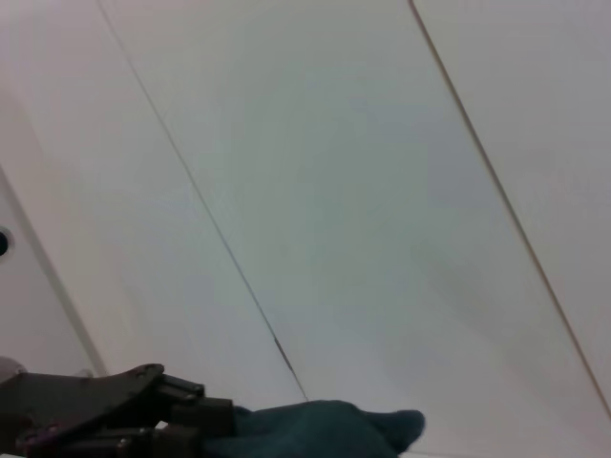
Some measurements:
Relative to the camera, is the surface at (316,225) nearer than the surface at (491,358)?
no
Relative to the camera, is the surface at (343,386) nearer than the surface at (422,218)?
no
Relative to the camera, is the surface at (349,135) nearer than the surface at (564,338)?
no
